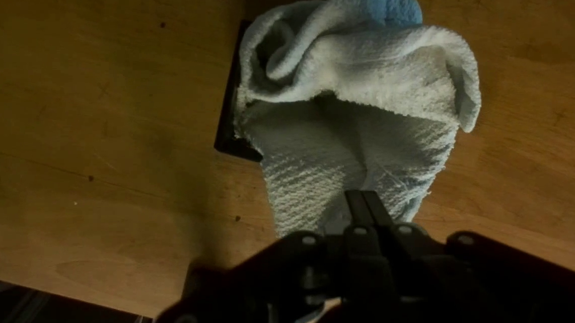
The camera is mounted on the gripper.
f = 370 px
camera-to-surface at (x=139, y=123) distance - 36.3 cm
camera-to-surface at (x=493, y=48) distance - 33.1 cm
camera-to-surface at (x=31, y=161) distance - 37.7 cm
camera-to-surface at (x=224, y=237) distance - 39.6 cm
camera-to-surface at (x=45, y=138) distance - 36.9 cm
